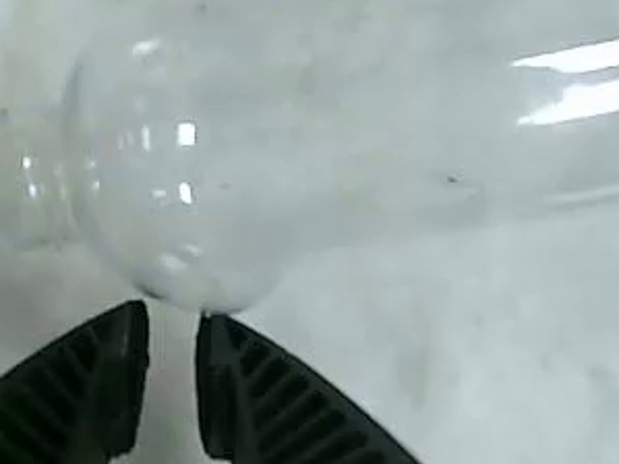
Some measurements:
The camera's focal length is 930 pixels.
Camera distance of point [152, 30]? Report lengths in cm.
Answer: 17.5 cm
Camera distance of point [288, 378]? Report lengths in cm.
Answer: 12.5 cm
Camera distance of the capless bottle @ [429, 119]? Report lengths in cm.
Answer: 17.7 cm
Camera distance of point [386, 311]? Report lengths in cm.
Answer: 18.0 cm
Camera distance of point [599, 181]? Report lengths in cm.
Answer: 18.2 cm
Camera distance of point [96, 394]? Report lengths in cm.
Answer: 11.7 cm
